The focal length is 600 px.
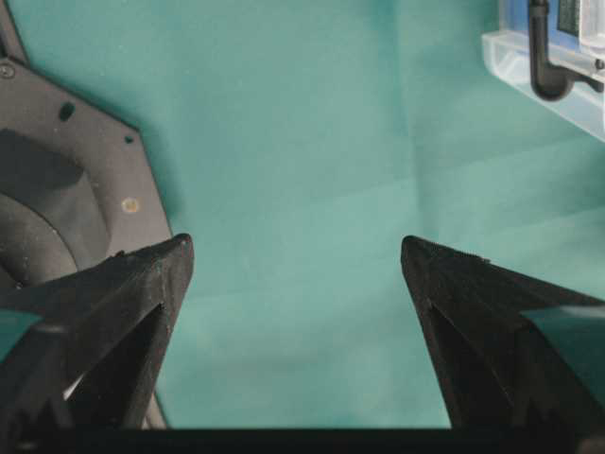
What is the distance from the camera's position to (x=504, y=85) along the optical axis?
42.8 cm

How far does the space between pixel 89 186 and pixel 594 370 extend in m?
0.363

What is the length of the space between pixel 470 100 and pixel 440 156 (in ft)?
0.147

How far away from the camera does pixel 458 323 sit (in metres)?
0.121

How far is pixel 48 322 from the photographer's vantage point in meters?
0.099

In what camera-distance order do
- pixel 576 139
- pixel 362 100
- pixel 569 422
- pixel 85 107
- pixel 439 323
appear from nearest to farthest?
1. pixel 569 422
2. pixel 439 323
3. pixel 85 107
4. pixel 362 100
5. pixel 576 139

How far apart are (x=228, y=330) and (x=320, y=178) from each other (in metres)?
0.148

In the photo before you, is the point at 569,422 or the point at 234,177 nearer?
the point at 569,422

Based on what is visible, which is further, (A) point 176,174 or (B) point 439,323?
(A) point 176,174

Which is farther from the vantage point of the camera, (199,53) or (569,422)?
(199,53)

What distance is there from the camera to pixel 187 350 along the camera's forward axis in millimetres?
489

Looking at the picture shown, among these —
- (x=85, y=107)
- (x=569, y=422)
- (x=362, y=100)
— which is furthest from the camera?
(x=362, y=100)

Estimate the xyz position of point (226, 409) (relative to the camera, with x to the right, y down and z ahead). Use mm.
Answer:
(-57, 162, 521)

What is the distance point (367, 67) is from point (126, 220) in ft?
0.640

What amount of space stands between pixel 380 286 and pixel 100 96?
0.838ft

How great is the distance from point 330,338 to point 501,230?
164mm

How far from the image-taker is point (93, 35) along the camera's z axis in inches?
14.84

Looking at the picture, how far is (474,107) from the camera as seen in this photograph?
16.98 inches

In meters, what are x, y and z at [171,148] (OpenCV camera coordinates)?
(-0.083, -0.051, 0.415)

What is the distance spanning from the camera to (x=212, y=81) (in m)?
0.399

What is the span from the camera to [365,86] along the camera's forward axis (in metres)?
0.413

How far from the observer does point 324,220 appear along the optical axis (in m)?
0.454

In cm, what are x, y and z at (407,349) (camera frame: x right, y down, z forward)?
(9.9, 10.9, 51.8)
